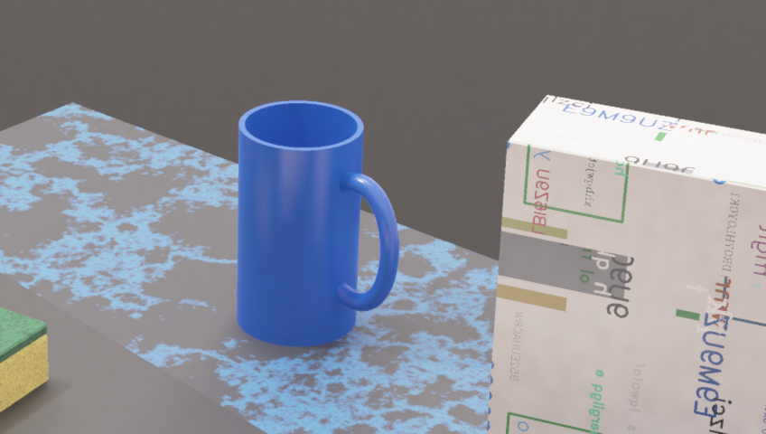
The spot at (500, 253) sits 3.2 feet from the camera.
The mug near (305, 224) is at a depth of 3.7 feet.
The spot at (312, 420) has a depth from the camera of 3.6 feet.
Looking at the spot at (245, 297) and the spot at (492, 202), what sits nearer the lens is the spot at (245, 297).
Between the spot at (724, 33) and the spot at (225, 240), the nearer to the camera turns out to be the spot at (225, 240).
